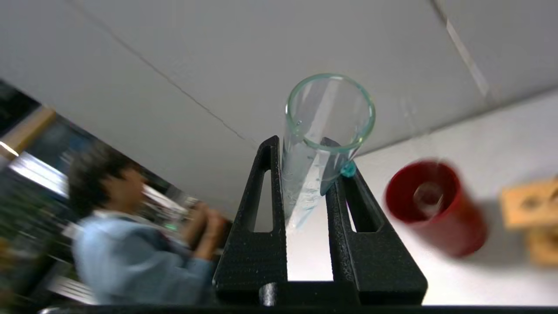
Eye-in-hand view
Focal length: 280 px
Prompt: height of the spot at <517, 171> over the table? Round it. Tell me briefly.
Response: It's 0 centimetres up.

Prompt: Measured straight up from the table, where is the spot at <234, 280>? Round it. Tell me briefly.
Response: Its height is 30 centimetres.

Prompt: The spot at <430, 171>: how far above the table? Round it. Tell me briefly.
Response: It's 8 centimetres up.

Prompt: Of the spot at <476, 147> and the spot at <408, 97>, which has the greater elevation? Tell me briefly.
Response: The spot at <408, 97> is higher.

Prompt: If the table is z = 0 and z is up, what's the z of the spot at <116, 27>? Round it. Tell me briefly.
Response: Its height is 47 centimetres.

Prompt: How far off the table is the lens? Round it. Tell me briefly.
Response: The camera is at 34 centimetres.

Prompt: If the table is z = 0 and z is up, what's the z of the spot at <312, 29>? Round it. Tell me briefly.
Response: Its height is 25 centimetres.

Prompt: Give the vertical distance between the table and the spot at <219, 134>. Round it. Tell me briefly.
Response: Its height is 20 centimetres.

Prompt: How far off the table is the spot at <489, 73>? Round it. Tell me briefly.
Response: Its height is 6 centimetres.

